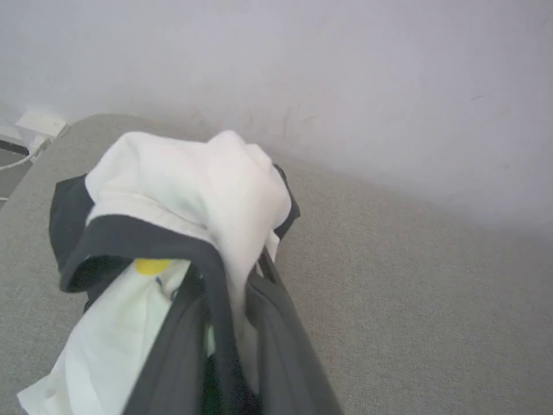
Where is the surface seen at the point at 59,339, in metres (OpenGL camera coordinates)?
(-0.185, -0.114, -0.221)

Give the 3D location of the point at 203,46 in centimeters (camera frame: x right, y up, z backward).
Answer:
(-10.7, 23.6, -39.8)

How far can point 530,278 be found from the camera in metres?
0.48

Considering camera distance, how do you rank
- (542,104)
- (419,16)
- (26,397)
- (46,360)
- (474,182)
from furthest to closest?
(474,182) → (542,104) → (419,16) → (46,360) → (26,397)

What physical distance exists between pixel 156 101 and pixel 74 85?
170 millimetres

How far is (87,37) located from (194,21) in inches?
7.60

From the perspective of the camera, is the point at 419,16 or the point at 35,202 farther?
the point at 419,16

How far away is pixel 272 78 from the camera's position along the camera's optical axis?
1.384ft

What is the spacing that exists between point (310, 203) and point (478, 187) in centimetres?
32.5

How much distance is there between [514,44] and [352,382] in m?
0.41

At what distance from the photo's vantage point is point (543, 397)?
34.8 centimetres

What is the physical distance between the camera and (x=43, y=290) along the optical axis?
0.774 feet

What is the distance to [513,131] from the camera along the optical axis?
428 mm

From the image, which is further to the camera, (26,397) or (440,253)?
(440,253)

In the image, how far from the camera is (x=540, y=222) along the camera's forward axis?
56.7cm

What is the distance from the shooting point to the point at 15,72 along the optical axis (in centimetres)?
47.5

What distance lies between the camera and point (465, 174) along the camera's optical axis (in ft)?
1.66

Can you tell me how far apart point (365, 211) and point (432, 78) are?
197 mm

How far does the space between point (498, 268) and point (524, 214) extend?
172 millimetres

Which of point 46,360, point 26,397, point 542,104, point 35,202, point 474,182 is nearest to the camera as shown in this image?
point 26,397

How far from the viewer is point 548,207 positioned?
53.3 cm

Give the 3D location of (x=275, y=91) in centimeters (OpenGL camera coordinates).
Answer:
(-0.3, 18.0, -44.0)

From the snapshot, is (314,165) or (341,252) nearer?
(341,252)
